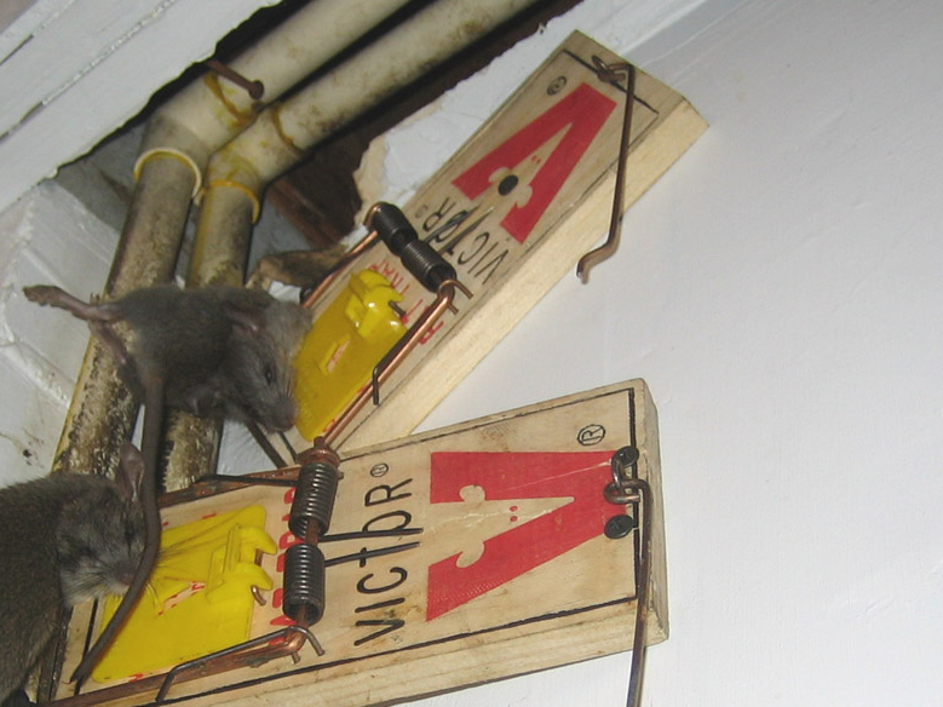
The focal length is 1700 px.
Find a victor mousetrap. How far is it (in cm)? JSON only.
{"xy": [385, 579], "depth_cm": 45.4}
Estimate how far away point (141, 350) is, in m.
0.630
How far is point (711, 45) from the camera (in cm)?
59.1
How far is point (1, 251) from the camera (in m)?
0.644
